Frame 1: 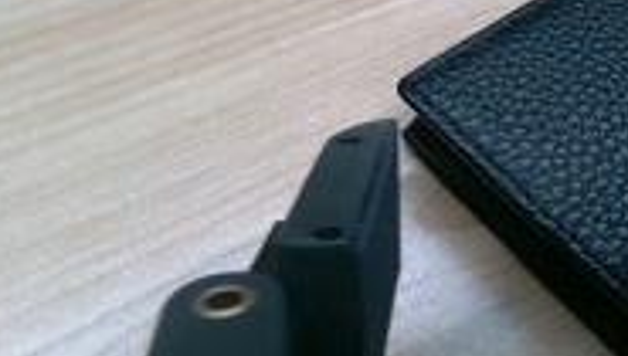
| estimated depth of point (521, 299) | 0.122 meters |
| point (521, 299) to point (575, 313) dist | 0.009 meters |
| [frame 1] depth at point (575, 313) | 0.119 meters |
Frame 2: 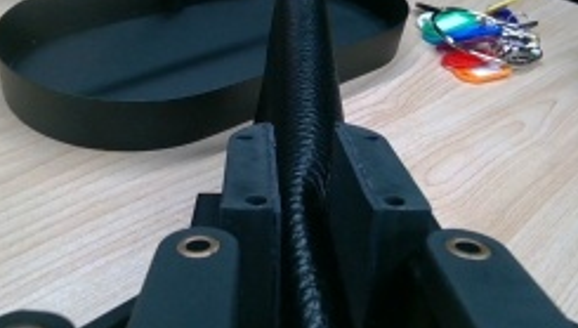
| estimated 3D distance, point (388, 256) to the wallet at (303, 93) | 0.078 meters |
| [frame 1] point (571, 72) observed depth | 0.126 meters |
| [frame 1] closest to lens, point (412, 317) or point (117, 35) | Point (412, 317) |
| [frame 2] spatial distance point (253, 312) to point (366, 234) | 0.021 meters |
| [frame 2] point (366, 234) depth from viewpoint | 0.078 meters |
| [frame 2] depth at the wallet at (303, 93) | 0.147 meters |
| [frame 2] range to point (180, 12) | 0.386 meters |
